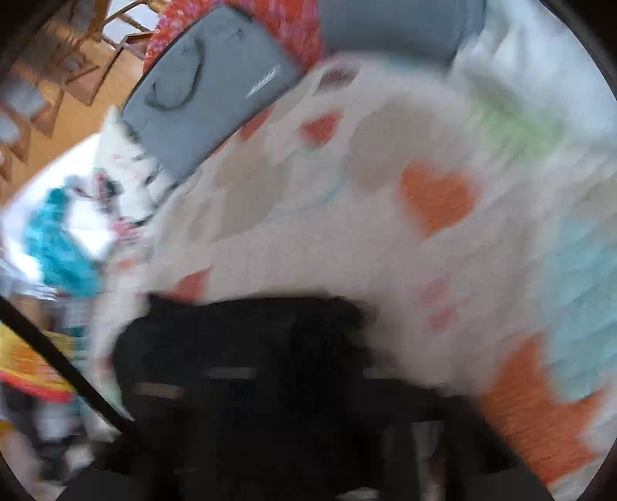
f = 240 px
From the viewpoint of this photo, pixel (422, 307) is 10.9 cm away.
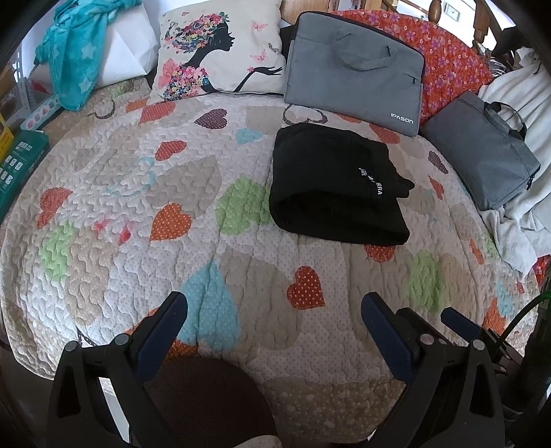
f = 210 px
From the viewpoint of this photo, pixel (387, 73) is 37.5 cm away.
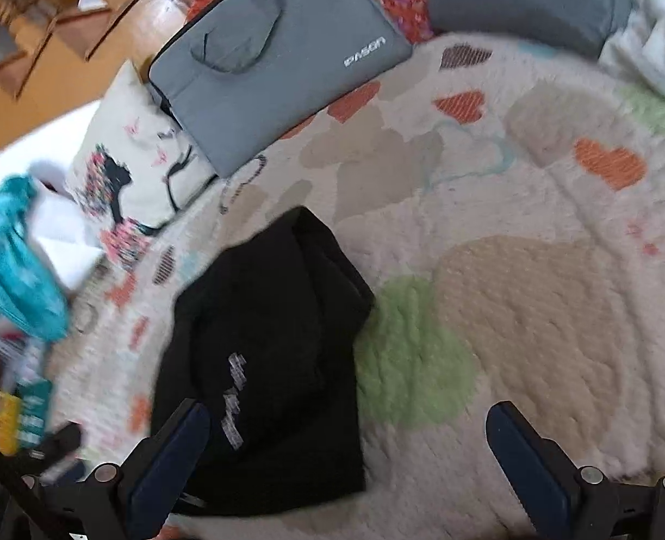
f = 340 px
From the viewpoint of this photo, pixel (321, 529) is 15.1 cm away.
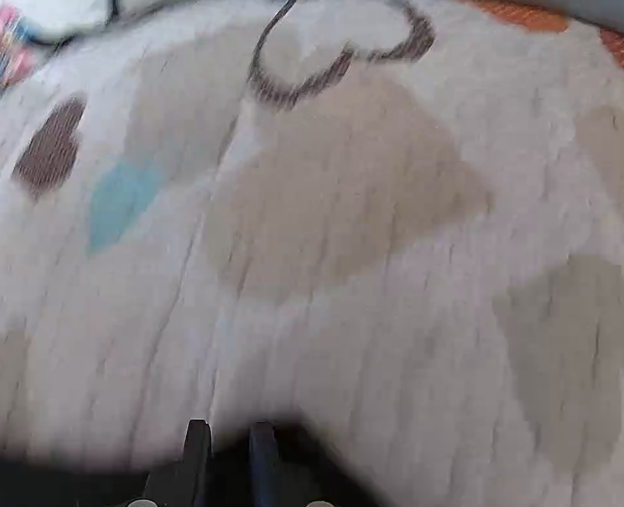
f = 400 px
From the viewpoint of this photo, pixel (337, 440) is 11.0 cm away.
